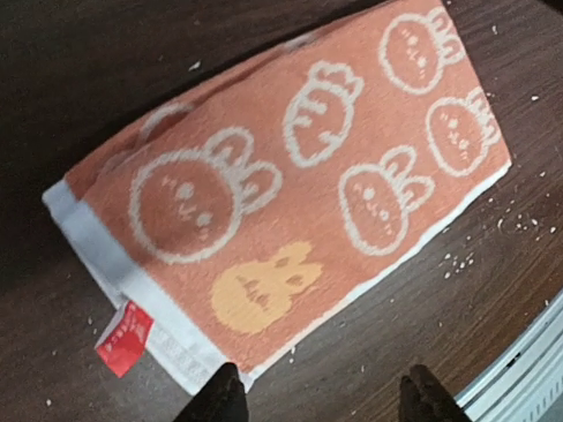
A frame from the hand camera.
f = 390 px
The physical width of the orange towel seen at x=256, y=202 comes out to 13.9 centimeters.
